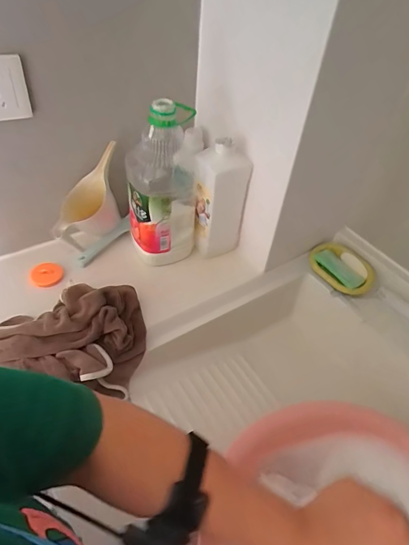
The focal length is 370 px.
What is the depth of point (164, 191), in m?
0.59
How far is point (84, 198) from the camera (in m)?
0.63
